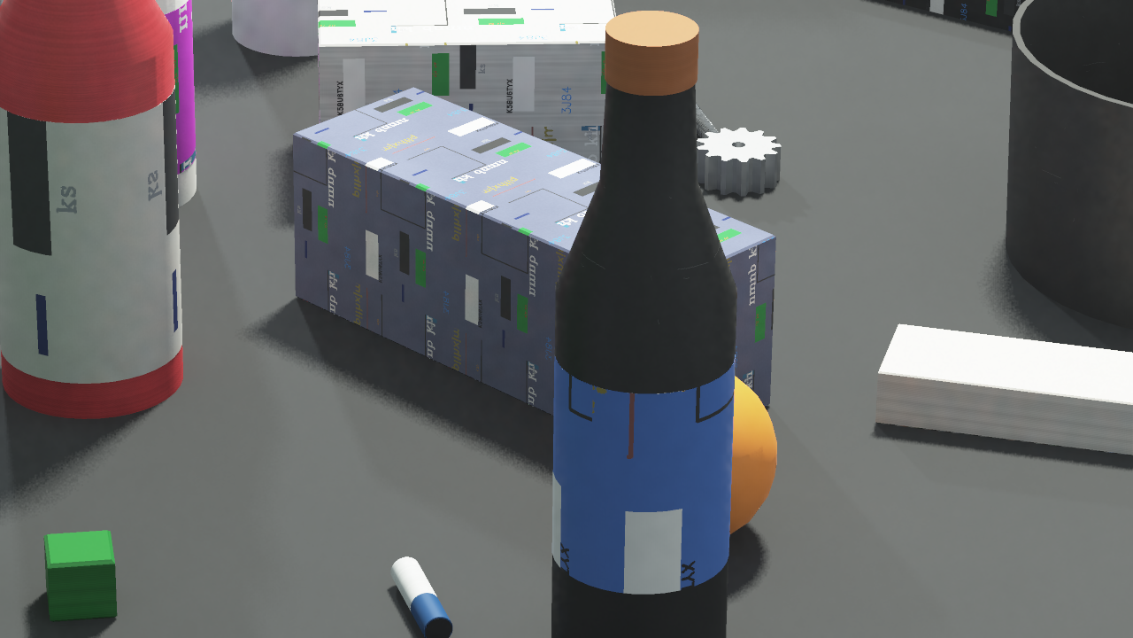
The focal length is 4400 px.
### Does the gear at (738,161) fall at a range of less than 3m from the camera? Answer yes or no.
Yes.

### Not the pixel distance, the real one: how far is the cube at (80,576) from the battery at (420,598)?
A straight line from the cube at (80,576) to the battery at (420,598) would be 0.12m long.

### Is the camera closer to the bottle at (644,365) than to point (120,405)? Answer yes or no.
Yes.

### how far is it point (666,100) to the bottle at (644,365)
Measured in 3D, the distance from point (666,100) to the bottle at (644,365) is 0.09m.

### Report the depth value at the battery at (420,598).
The battery at (420,598) lies at roughly 1.52m from the camera.

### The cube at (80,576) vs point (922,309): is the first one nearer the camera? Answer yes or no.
Yes.

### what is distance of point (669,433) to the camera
The distance from the camera to point (669,433) is 1.44m.

